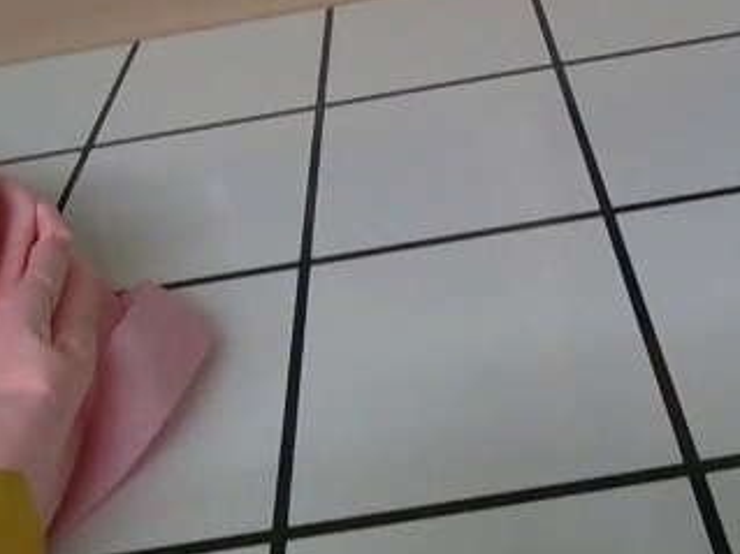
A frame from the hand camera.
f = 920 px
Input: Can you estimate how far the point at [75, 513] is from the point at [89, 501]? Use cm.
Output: 0.4 cm.
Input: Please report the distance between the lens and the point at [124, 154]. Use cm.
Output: 38.4 cm.
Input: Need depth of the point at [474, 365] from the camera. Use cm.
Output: 25.6 cm.
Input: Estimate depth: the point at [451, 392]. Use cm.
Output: 25.0 cm.
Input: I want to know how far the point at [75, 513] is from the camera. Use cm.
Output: 24.5 cm.
